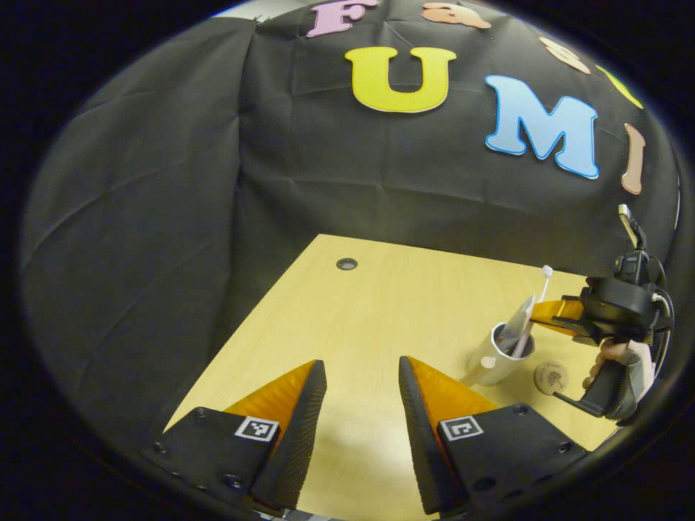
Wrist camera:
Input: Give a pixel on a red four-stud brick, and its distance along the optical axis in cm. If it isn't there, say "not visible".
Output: not visible
